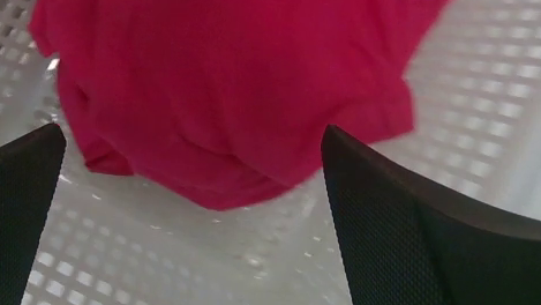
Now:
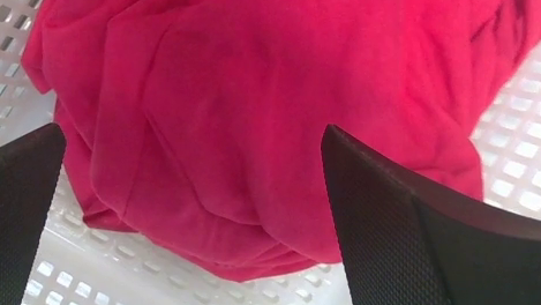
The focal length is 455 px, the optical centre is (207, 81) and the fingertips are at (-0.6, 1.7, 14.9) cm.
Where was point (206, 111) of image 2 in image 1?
[181, 59]
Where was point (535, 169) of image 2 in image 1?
[452, 92]
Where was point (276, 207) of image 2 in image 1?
[245, 136]
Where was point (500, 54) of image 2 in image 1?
[422, 6]
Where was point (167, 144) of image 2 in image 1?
[153, 88]
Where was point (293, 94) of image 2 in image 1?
[252, 43]
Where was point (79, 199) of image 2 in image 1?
[80, 147]
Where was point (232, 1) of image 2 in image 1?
out of view
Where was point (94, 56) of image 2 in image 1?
[87, 19]
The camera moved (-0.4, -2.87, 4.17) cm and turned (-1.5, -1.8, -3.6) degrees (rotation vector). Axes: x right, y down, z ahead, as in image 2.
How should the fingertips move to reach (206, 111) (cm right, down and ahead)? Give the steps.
In image 1: (181, 59)
Lens distortion: small
Without the rotation = (181, 59) rotated by (1.5, 1.8, 3.6) degrees = (197, 46)
Parallax in y = 46 - 111 = -65 px
Pixels from centre = 46 - 81 = -35 px
Depth = (focal length * move down - pixels from centre * move ahead) / parallax = (455 * (-2.87) - (-35) * 4.17) / (-65) = (-1305.85 - (-145.95)) / (-65) = -1159.9 / (-65) = 17.8 cm
Right of the camera = (x - centre x) * depth / focal length = (206 - 207) * 17.8 / 455 = 0.0 cm
Down from the camera = (y - centre y) * depth / focal length = (111 - 81) * 17.8 / 455 = 1.2 cm
Offset = (right, down, depth) - fingertips = (0.0, 1.2, 17.8) - (-0.6, 1.7, 14.9) = (0.6, -0.5, 2.9) cm
Between the fingers? no
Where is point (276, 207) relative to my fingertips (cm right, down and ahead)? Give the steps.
In image 1: (245, 136)
Lens distortion: small
Without the rotation = (245, 136) rotated by (1.5, 1.8, 3.6) degrees = (256, 127)
Parallax in y = 127 - 207 = -80 px
Pixels from centre = 127 - 81 = 46 px
Depth = (focal length * move down - pixels from centre * move ahead) / parallax = (455 * (-2.87) - 46 * 4.17) / (-80) = (-1305.85 - 191.82) / (-80) = -1497.67 / (-80) = 18.7 cm
Right of the camera = (x - centre x) * depth / focal length = (276 - 207) * 18.7 / 455 = 2.8 cm
Down from the camera = (y - centre y) * depth / focal length = (207 - 81) * 18.7 / 455 = 5.2 cm
Offset = (right, down, depth) - fingertips = (2.8, 5.2, 18.7) - (-0.6, 1.7, 14.9) = (3.4, 3.5, 3.8) cm
Between the fingers? no
